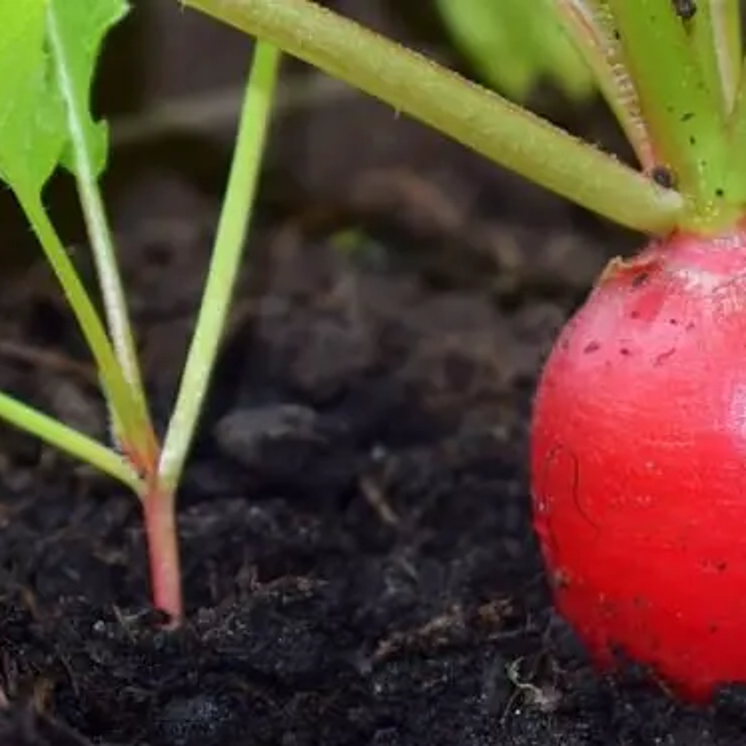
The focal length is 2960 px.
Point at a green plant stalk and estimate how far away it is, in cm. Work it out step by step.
Position in the image: (206, 334)
Edge pixels: (154, 605), (266, 42)
Size in pixels = sqrt((266 - 154)^2 + (605 - 42)^2) = 574 px
Actual size: about 3.9 cm
Depth = focal length * actual size / size in pixels = 2960 * 3.9 / 574 = 20.1 cm
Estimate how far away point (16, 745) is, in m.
0.170
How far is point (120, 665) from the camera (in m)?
0.193
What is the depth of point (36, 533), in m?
0.217
